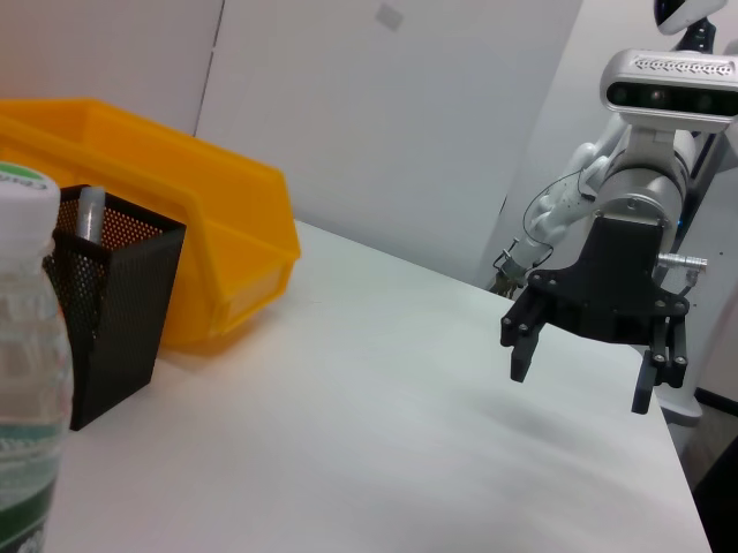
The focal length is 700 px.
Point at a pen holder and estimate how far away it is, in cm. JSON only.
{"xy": [113, 285], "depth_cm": 36.0}
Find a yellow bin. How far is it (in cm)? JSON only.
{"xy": [228, 198], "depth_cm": 57.3}
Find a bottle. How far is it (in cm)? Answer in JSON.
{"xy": [35, 342], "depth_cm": 21.1}
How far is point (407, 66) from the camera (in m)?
0.841
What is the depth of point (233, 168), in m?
0.566
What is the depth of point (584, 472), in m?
0.517
